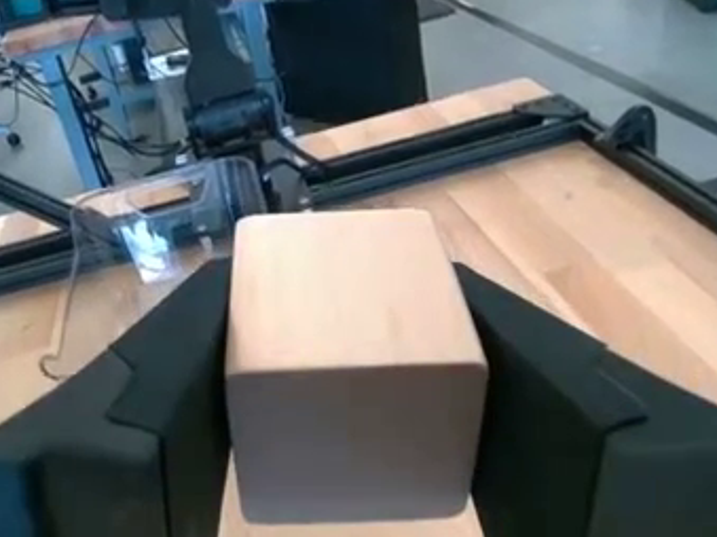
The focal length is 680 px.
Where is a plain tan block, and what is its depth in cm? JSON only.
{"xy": [356, 360], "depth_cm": 7.8}
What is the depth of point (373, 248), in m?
0.095
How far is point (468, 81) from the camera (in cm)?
305.8
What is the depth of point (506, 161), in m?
0.727
